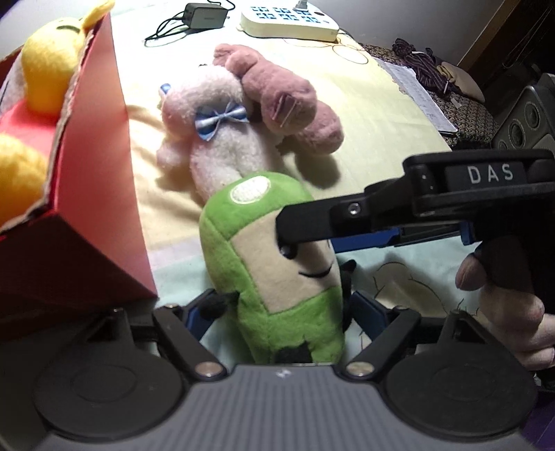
How far away from the viewer does the green plush sit? A rough figure will do.

123 mm.

What's the distance from my viewpoint to pixel (133, 185)? A rough figure will do.

183 mm.

